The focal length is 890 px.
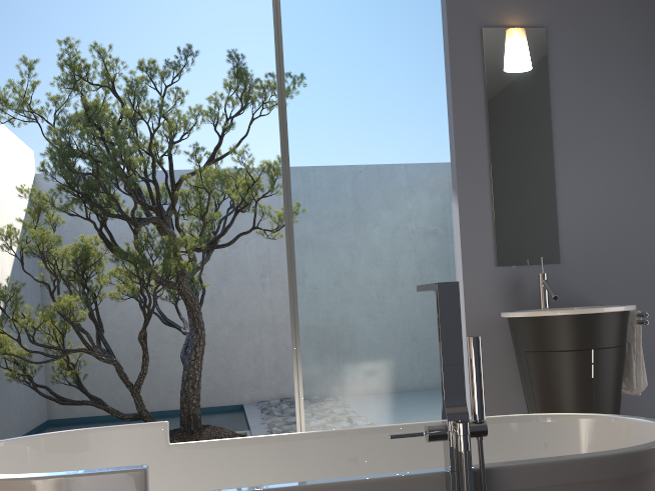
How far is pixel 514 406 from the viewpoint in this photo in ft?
15.0

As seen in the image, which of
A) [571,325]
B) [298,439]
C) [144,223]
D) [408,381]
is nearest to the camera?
[298,439]

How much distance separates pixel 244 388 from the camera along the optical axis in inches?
406

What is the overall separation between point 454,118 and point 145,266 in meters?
3.50

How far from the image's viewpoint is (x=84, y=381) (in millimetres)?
10107

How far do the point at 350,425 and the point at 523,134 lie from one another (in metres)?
1.79

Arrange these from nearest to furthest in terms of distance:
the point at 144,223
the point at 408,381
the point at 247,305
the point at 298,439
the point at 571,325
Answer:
the point at 298,439
the point at 571,325
the point at 408,381
the point at 144,223
the point at 247,305

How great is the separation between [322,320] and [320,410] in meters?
0.47

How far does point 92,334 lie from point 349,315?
621 cm

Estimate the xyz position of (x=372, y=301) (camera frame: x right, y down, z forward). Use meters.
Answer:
(0.24, 0.30, 4.64)

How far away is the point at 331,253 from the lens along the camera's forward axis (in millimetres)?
4633

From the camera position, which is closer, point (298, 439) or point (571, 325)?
point (298, 439)

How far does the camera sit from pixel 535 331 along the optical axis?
4.03 m

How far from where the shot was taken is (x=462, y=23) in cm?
470

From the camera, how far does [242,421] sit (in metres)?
9.05

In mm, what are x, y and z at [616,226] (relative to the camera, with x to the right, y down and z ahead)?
(1567, -105, 4718)

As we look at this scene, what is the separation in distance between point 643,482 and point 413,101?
9.62 feet

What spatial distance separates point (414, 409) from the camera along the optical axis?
4.62 metres

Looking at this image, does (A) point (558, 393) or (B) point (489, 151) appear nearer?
(A) point (558, 393)

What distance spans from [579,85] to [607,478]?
10.1ft

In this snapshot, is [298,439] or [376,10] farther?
[376,10]

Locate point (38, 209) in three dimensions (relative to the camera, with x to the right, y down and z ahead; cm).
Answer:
(-230, -28, 729)

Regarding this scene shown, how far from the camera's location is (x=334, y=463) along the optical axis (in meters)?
2.87
